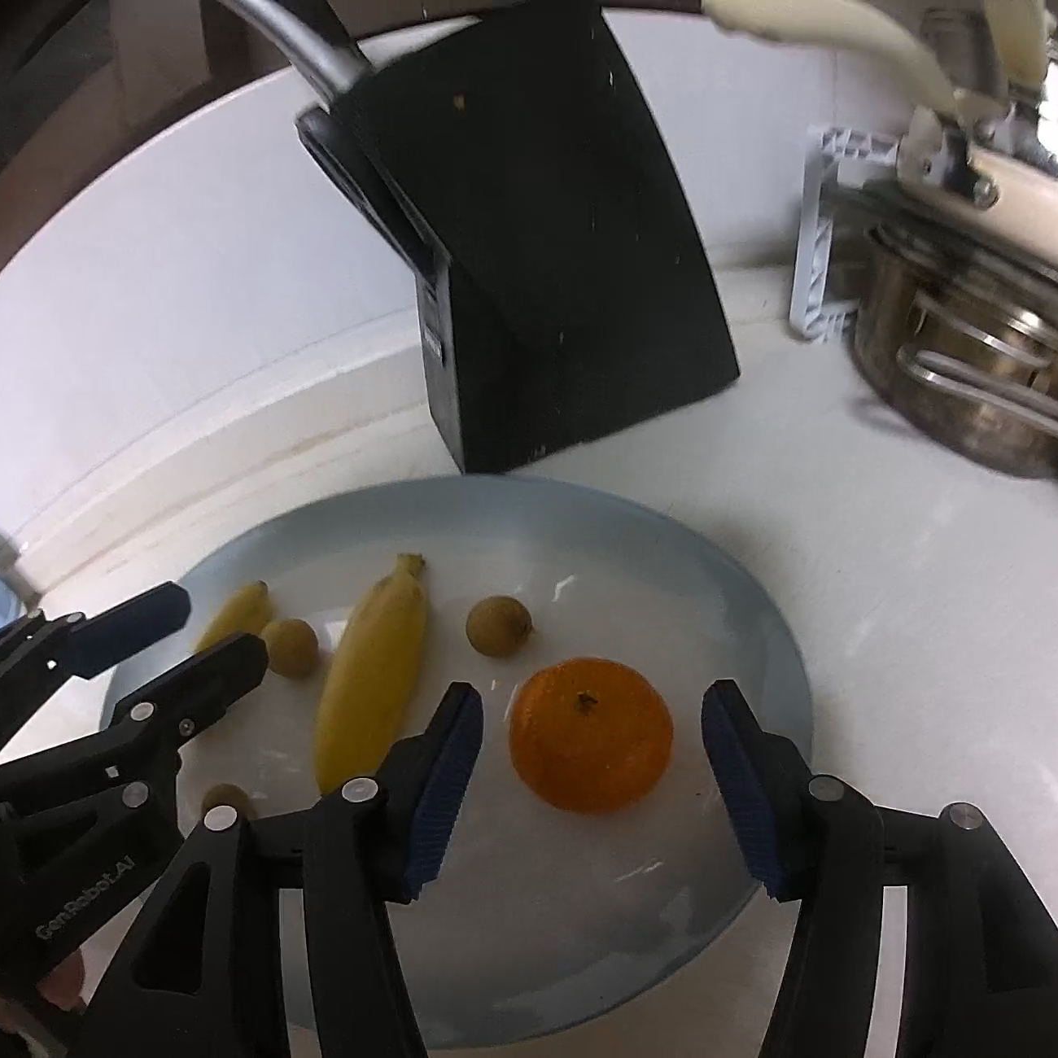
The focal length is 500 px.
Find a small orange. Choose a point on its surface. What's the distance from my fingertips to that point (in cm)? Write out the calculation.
Where the fingertips would meet: at (594, 697), depth ≈ 12.9 cm
Small orange: at (590, 725), depth ≈ 12.7 cm
Ahead = object depth − fingertip depth = 12.7 − 12.9 = -0.2 cm
Right of the fingertips ≈ -0.1 cm
Down from the fingertips ≈ 0.7 cm
Distance = √(ahead² + right² + down²) = √((-0.2)² + (-0.1)² + 0.7²) = 0.7 cm
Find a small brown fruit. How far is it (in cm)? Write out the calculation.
Location: (500, 626)
Edges: (475, 649), (521, 603)
Size in pixels = √((521 − 475)² + (649 − 603)²) = 65 px
Actual size ≈ 2.4 cm
Distance = focal length × actual size ÷ size in pixels = 500 × 2.4 ÷ 65 = 18.5 cm
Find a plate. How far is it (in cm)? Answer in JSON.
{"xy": [549, 916], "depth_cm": 12.4}
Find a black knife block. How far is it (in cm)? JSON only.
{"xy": [509, 155], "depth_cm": 13.9}
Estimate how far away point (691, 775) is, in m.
0.149
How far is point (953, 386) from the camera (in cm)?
17.5
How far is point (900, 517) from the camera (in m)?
0.218
